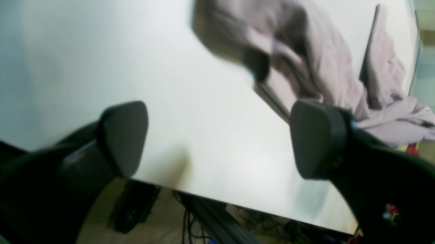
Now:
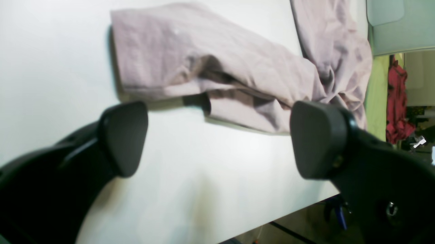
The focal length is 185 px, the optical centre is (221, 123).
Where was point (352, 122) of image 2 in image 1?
on the gripper
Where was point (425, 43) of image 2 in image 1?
out of view
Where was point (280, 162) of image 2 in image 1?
hidden
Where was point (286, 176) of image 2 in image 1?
[320, 189]
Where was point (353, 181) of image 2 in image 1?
on the gripper
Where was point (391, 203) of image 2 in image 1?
on the gripper
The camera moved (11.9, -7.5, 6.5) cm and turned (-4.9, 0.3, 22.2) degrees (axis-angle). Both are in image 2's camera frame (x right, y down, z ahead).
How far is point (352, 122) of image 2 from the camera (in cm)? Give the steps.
In image 1: it moves with the camera, so can't triangulate
Depth by eye: about 6.7 cm
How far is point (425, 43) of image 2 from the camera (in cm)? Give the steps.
In image 1: out of view, so can't triangulate
Depth by eye: about 52.0 cm
